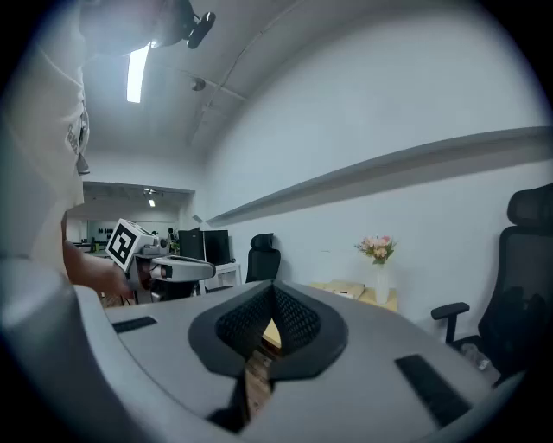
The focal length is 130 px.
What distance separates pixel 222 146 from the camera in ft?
6.805

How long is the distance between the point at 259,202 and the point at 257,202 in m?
0.028

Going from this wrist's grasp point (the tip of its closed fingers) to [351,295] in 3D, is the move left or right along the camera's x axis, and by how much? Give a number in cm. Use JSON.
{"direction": "right", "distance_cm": 39.3}

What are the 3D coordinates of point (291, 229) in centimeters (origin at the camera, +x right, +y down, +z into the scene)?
(14.0, 9.3, 116.2)

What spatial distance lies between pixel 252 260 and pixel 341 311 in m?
1.402

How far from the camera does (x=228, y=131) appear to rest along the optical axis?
1954 millimetres

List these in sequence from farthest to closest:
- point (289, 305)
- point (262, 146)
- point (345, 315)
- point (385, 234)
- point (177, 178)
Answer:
point (177, 178)
point (262, 146)
point (385, 234)
point (289, 305)
point (345, 315)

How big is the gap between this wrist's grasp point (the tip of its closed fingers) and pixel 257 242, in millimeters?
1251

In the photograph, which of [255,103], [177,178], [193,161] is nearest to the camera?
[255,103]

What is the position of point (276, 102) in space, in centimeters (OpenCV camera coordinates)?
(1.0, -124.9, 112.1)

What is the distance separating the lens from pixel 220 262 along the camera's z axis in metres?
1.744

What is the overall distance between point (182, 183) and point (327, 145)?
2.870 m

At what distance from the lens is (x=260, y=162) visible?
49.47 inches

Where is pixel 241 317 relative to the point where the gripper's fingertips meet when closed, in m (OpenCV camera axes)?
(-0.014, 0.005, -0.040)

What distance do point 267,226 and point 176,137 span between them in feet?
9.972

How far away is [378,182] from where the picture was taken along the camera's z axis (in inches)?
26.73

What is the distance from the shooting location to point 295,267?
3.645ft

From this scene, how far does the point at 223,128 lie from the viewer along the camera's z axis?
2178 millimetres

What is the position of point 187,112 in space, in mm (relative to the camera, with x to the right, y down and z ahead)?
(-1620, -1976, 1719)

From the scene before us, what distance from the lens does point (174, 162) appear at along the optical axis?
2.289 m

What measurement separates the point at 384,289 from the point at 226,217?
7.121ft

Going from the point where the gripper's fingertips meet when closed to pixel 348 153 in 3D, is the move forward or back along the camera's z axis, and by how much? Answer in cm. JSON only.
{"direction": "forward", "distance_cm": 55.2}

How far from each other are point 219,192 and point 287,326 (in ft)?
7.259

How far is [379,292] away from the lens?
1.643ft

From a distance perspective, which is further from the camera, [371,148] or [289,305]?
[371,148]

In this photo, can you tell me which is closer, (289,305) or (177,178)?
(289,305)

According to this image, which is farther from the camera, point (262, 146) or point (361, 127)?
point (262, 146)
